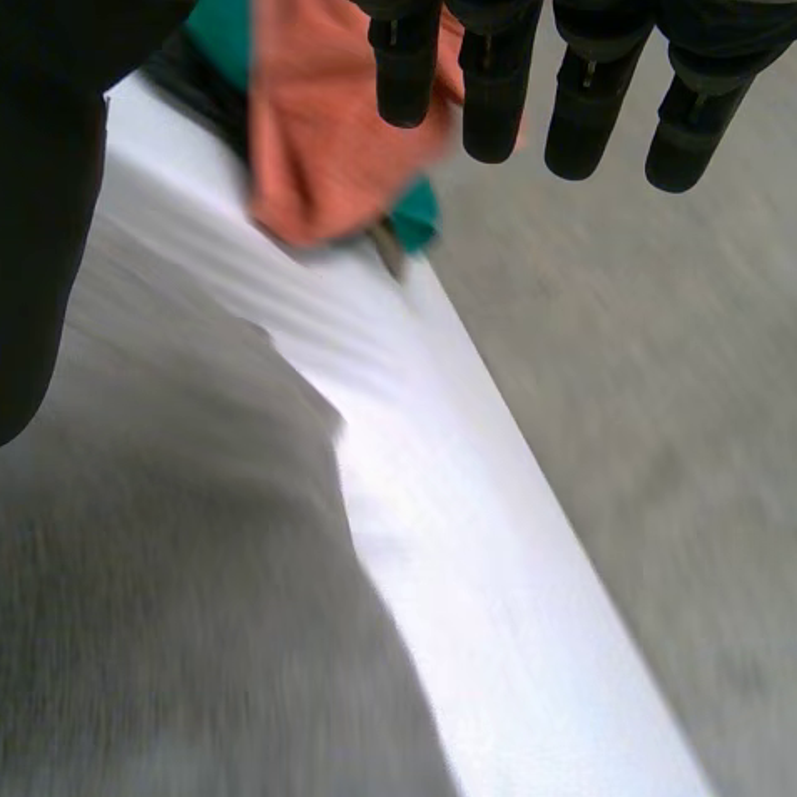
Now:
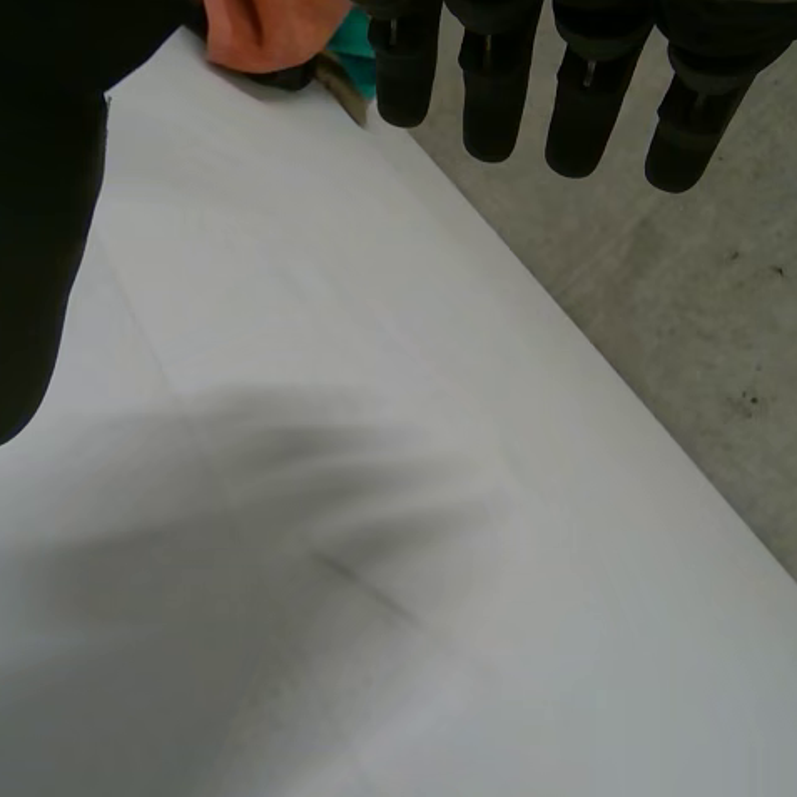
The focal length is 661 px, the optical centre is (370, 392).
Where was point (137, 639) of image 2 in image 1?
out of view
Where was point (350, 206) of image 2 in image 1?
[374, 405]
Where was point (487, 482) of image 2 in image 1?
out of view
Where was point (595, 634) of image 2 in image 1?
out of view
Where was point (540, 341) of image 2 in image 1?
[544, 576]
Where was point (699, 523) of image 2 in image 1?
out of view
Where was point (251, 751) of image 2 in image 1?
out of view
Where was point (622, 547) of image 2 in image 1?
out of view
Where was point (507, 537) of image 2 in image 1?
out of view
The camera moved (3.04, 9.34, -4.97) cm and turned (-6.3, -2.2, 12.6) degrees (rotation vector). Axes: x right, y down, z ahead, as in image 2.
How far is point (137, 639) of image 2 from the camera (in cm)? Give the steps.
Same point in image 1: out of view, so can't triangulate
Estimated depth ≈ 16.0 cm
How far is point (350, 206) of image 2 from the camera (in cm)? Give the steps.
Same point in image 1: (374, 405)
Lens distortion: small
Corrected for the turn = (374, 405) rotated by (6.3, 2.2, -12.6) degrees = (394, 329)
Disparity in y = 329 - 206 = 123 px
Pixels from centre = 329 - 392 = -63 px
Depth = (focal length × move down - pixels from centre × move ahead) / disparity = (661 × 9.34 - (-63) × (-4.97)) / 123 = (6173.74 - 313.11) / 123 = 5860.63 / 123 = 47.6 cm
